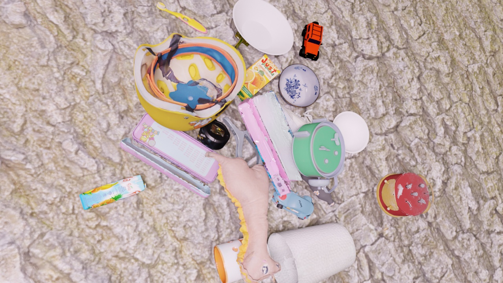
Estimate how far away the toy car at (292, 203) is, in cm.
87.1
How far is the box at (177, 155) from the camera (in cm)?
79.0
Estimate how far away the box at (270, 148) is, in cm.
81.6
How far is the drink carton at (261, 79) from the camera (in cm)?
89.4
